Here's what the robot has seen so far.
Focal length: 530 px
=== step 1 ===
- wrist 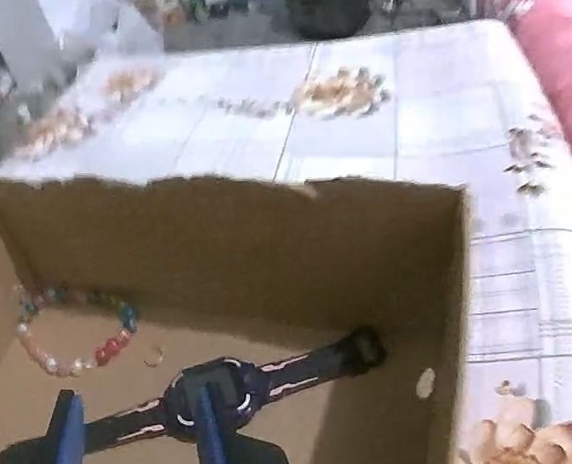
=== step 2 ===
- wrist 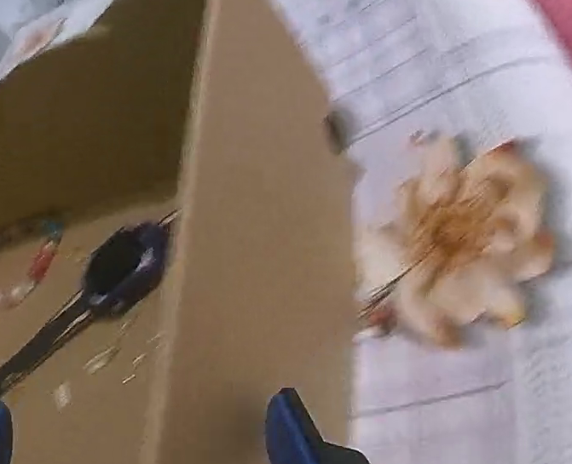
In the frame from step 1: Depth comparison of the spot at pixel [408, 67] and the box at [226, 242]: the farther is the spot at pixel [408, 67].
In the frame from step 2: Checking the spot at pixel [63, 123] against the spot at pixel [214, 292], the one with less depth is the spot at pixel [214, 292].
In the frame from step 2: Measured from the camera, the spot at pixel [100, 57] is 224mm away.
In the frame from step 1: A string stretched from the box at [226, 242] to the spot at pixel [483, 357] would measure 158mm.
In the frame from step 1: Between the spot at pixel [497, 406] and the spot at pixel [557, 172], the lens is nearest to the spot at pixel [497, 406].
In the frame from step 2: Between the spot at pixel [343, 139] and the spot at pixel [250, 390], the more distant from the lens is the spot at pixel [343, 139].
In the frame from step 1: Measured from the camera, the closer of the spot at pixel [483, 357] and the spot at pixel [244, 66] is the spot at pixel [483, 357].
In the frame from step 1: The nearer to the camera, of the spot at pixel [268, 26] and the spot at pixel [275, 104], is the spot at pixel [275, 104].
